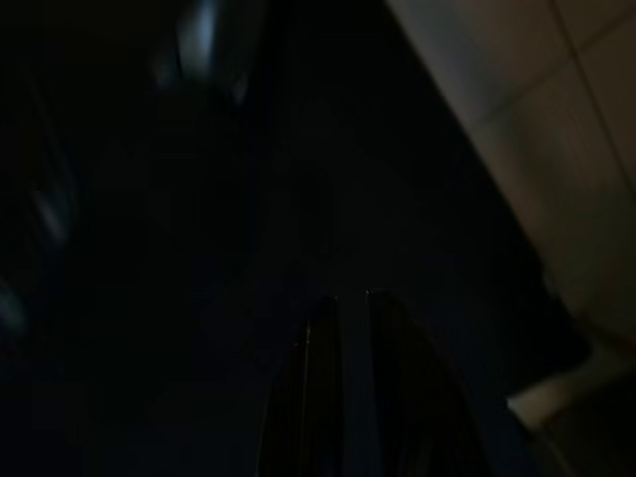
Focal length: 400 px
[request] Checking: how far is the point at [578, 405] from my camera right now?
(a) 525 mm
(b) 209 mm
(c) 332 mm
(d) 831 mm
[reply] d
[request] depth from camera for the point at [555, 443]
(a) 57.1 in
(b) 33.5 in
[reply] b
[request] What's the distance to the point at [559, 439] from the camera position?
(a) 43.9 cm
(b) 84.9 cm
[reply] b
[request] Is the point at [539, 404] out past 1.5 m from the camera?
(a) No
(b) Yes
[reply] a
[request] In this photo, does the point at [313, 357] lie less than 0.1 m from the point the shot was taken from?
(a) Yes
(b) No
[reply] a
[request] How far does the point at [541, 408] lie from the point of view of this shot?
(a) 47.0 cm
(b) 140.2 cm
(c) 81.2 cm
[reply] c
